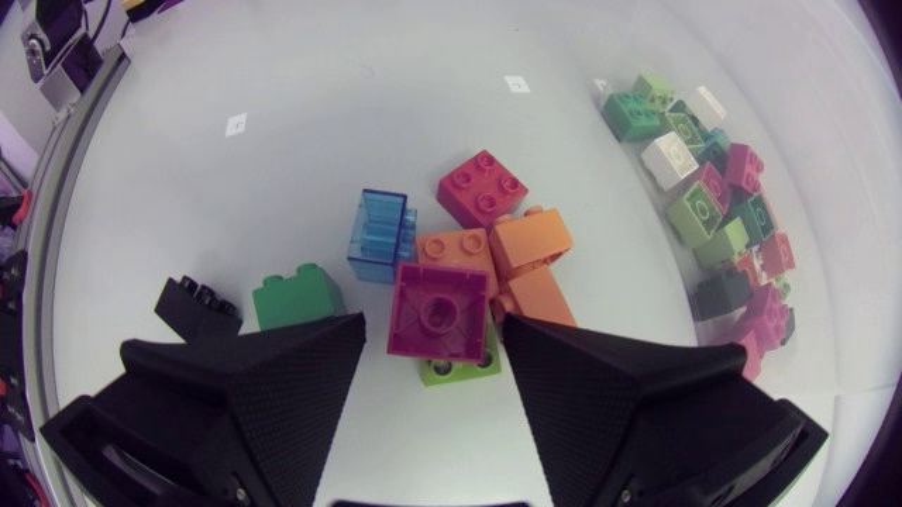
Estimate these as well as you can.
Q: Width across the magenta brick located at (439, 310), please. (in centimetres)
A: ~3.1 centimetres
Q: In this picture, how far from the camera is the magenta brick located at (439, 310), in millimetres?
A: ~109 millimetres
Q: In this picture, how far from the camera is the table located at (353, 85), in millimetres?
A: ~195 millimetres
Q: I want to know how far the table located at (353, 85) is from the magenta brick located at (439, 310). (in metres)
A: ~0.165 metres
